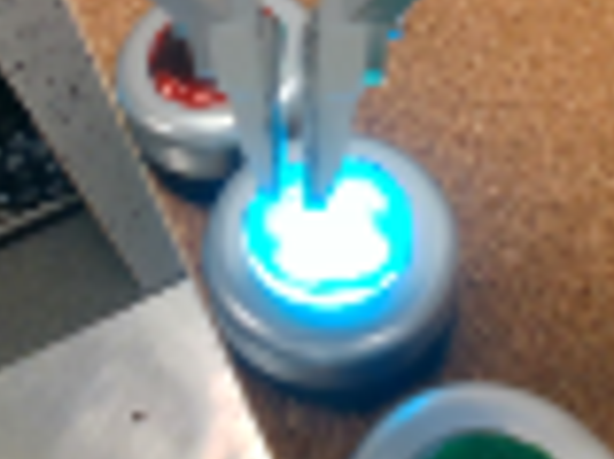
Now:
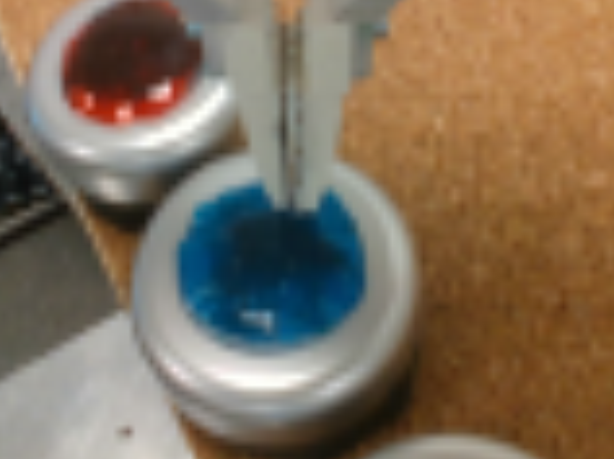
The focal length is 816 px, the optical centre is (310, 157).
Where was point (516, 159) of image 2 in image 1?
[548, 161]
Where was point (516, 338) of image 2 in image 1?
[541, 316]
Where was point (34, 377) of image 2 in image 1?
[56, 359]
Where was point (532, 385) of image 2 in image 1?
[553, 357]
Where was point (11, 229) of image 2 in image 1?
[27, 223]
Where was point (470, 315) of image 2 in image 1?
[500, 294]
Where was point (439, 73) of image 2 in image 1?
[480, 81]
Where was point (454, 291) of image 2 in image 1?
[487, 273]
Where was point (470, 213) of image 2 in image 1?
[503, 206]
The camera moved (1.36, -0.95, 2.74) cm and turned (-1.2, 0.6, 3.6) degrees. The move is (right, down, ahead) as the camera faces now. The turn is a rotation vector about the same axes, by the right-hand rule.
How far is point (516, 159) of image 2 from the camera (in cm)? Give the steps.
In image 1: (548, 161)
Lens distortion: small
Without the rotation = (548, 161) rotated by (1.2, -0.6, -3.6) degrees = (538, 129)
Shift in y = 129 - 159 = -30 px
Pixels from centre = 129 - 157 = -28 px
Depth = (focal length × move down - pixels from centre × move ahead) / shift = (816 × (-0.95) - (-28) × 2.74) / (-30) = (-775.2 - (-76.72)) / (-30) = -698.48 / (-30) = 23.3 cm
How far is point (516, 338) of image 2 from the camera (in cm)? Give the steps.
In image 1: (541, 316)
Lens distortion: small
Without the rotation = (541, 316) rotated by (1.2, -0.6, -3.6) degrees = (540, 283)
Shift in y = 283 - 338 = -55 px
Pixels from centre = 283 - 157 = 126 px
Depth = (focal length × move down - pixels from centre × move ahead) / shift = (816 × (-0.95) - 126 × 2.74) / (-55) = (-775.2 - 345.24) / (-55) = -1120.44 / (-55) = 20.4 cm
